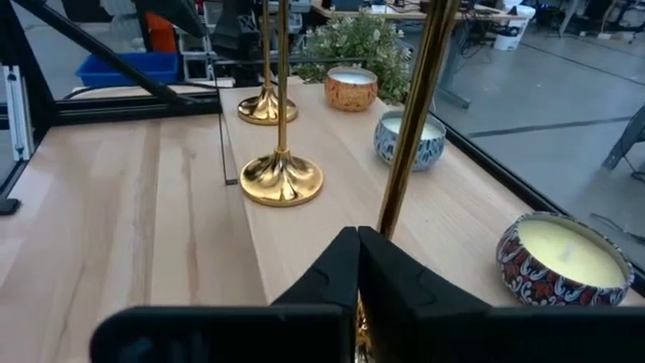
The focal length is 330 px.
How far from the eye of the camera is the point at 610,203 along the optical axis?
2025 millimetres

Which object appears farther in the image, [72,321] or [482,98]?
[482,98]

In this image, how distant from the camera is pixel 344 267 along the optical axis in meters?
0.075

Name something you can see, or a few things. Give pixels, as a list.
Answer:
- gold stem [412, 115]

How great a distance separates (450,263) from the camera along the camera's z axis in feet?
0.706

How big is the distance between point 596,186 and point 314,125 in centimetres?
257.7

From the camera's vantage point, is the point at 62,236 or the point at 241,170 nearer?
the point at 241,170

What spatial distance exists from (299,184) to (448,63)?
3.223 metres

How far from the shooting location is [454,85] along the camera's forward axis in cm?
343.2

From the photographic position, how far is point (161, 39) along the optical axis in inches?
92.46

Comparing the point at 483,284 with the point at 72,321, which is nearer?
the point at 483,284

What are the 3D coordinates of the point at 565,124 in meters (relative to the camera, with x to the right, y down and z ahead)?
(2.170, -0.532, 2.917)

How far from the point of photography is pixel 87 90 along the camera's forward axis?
703mm

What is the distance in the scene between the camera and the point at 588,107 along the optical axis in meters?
3.272

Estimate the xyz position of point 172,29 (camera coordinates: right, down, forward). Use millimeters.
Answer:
(-1048, -1064, 2247)

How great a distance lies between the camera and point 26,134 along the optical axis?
51.5 centimetres

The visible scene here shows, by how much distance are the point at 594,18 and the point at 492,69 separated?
2.197 meters
